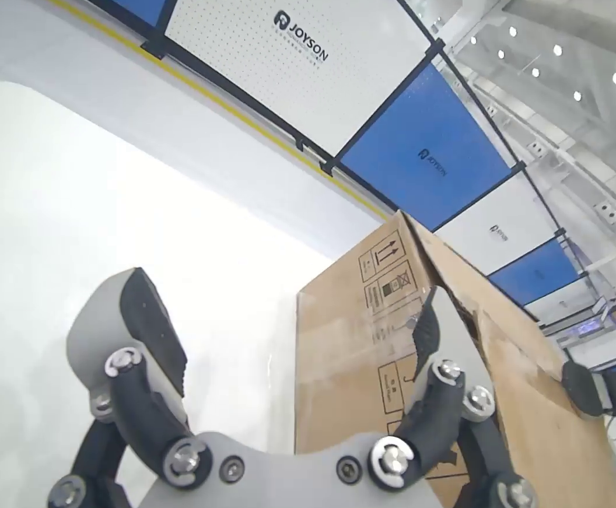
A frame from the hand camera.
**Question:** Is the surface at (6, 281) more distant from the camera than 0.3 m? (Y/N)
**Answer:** N

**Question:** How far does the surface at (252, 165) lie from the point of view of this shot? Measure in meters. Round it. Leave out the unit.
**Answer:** 1.7

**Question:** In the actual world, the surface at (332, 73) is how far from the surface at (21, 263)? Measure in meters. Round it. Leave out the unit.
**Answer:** 2.2

